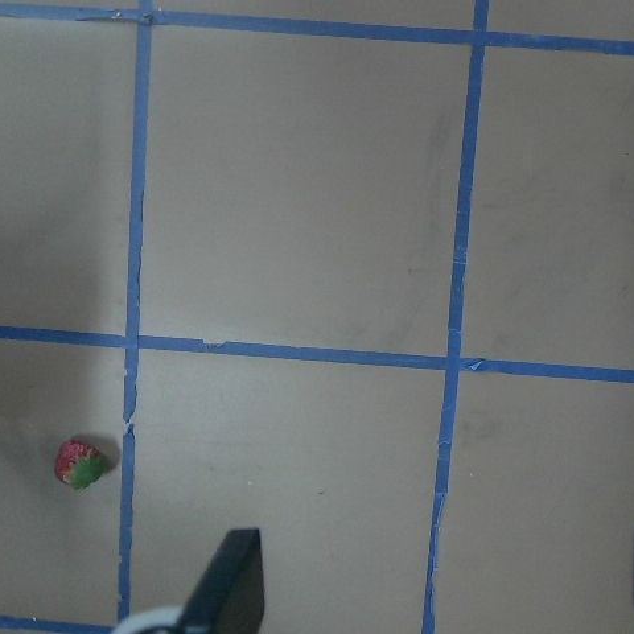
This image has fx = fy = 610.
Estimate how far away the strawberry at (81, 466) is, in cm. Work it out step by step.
Real size ~ 3.3 cm
Endpoints: (58, 455), (99, 475)
Size in pixels = sqrt((99 - 58)**2 + (475 - 455)**2) = 46 px
Depth = focal length * real size / size in pixels = 610 * 3.3 / 46 = 43.8 cm
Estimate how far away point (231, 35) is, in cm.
43.9
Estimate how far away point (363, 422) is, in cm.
46.9
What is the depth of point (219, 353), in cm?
46.5
